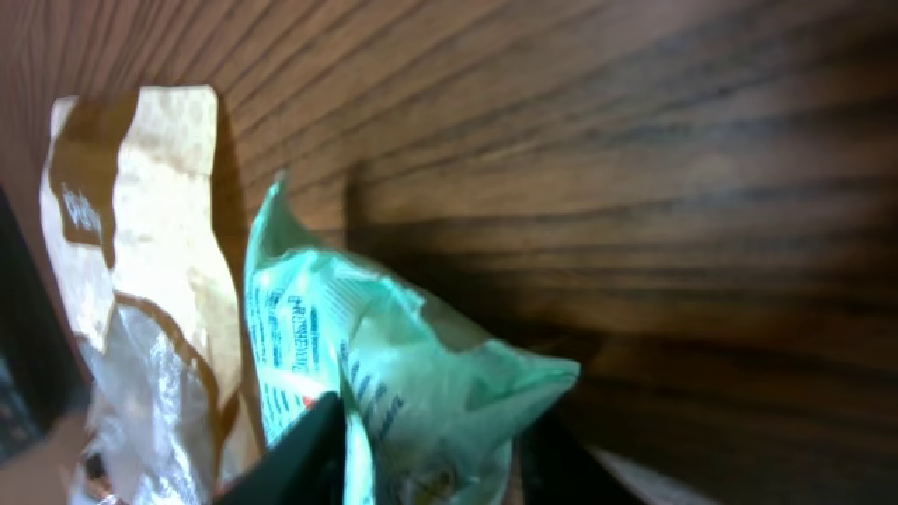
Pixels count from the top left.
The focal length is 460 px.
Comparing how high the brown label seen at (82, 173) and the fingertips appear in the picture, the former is higher.
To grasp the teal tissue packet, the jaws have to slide left.
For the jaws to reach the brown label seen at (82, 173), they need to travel 0.137 meters to the left, 0.027 meters up and 0.094 meters forward.
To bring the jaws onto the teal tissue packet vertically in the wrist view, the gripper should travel 0.022 meters up.
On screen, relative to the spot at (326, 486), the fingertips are higher.
